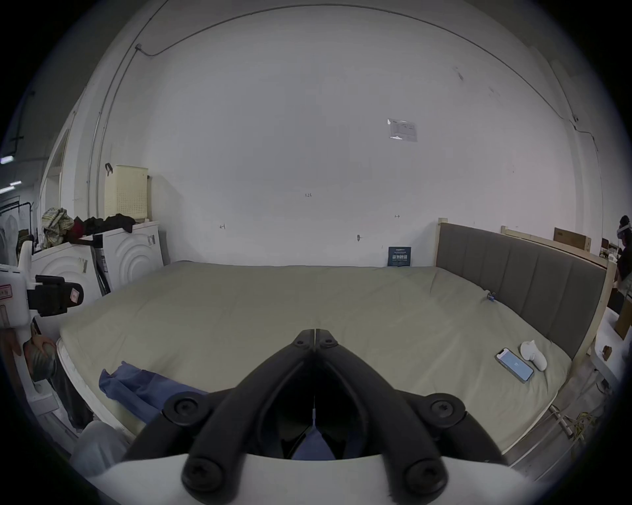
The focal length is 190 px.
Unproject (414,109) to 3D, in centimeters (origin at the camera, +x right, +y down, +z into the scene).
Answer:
(74.4, -108.3, 100.5)

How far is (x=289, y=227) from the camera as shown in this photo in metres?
1.256

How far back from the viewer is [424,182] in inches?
44.72

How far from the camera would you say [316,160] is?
114.8cm

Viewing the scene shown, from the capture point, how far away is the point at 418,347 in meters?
0.439

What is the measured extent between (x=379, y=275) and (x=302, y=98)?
4.316ft

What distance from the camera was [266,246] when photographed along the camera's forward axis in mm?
1291

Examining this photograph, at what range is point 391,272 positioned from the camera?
1066 mm

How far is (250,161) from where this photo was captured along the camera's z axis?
116.5 cm

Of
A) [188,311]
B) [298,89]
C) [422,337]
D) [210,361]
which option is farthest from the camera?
[298,89]

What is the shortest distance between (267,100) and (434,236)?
160.1 cm

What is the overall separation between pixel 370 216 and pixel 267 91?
1.227 meters

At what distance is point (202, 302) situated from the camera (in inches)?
26.67

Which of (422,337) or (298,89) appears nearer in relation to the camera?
(422,337)

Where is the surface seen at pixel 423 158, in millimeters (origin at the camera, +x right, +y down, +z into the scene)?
(776, -678, 1096)

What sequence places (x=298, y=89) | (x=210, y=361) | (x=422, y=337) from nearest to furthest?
(x=210, y=361) → (x=422, y=337) → (x=298, y=89)

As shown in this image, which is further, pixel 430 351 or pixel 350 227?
pixel 350 227

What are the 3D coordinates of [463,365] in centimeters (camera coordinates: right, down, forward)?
(39.2, 29.8, 33.2)

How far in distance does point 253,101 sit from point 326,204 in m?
0.993

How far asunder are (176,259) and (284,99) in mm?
1576

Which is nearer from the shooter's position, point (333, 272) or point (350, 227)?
point (333, 272)

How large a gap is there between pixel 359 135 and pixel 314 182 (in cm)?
45.9

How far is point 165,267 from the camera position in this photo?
42.51 inches
